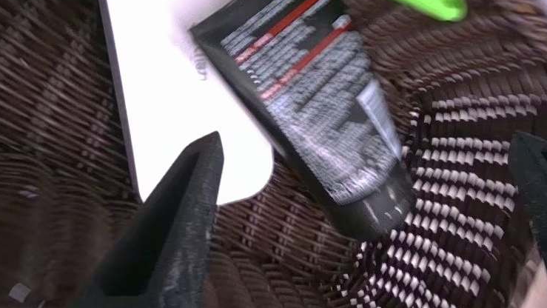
- Report the point-to-point distance between the white case at pixel column 165, row 36 and point column 10, row 288. I need it in metres. A rough figure will do. Answer in JSON.
- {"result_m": 0.10}
- Say which is more distant from the camera: the white case at pixel column 165, row 36 or point column 243, row 274. Answer in JSON.
- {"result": "point column 243, row 274"}
- Find the depth of point column 10, row 288. I need it in metres. A rough figure will do. Answer in JSON.
- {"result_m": 0.14}
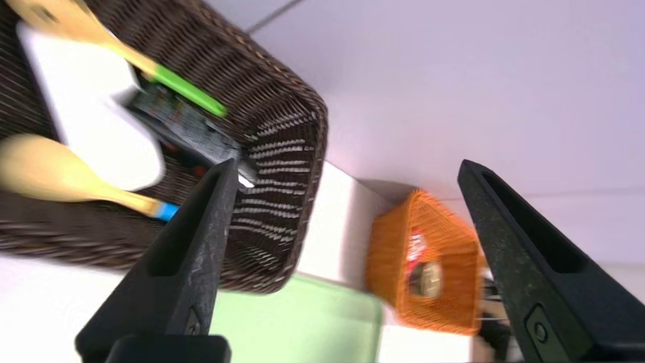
- Report the point-to-point distance between the basket at pixel column 281, row 163 and point column 38, row 341. I need it in metres. A rough figure will do. Answer in JSON.
- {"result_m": 0.25}
- Say which is more distant from the camera: the basket at pixel column 281, row 163 or point column 589, row 30. Answer in JSON.
- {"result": "basket at pixel column 281, row 163"}
- Find the depth of point column 592, row 70. I need it in metres. A rough figure will do. Answer in JSON.
- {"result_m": 0.25}
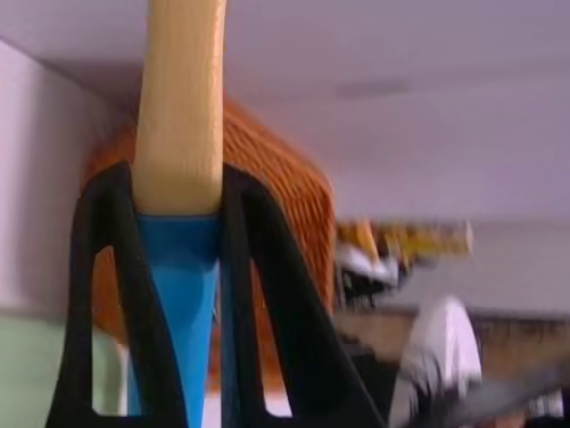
- Report the point-to-point distance between point column 49, row 65 and point column 370, row 198. I need it in metres. A rough figure will do. Answer in JSON.
- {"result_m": 0.38}
- Say which is more distant from the camera: point column 419, row 3 or point column 346, row 75. Answer in JSON.
- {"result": "point column 346, row 75"}
- Find the depth of point column 390, row 79. I need it in metres. A rough figure will do. Answer in JSON.
- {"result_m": 0.47}
